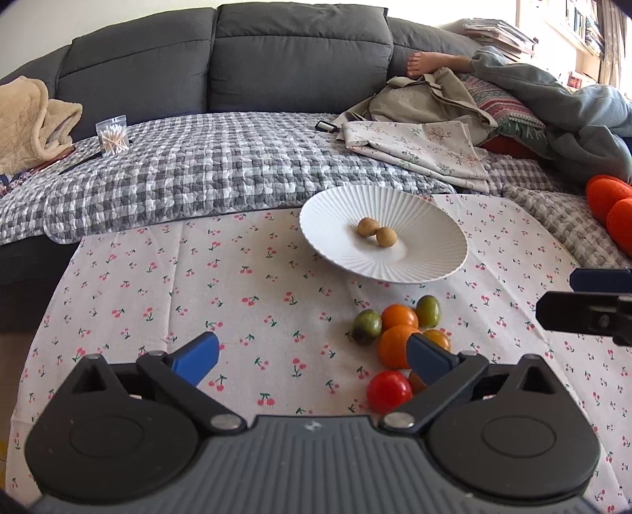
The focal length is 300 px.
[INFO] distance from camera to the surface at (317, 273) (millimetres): 337
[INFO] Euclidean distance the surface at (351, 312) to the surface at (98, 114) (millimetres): 962
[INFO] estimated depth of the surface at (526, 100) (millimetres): 552
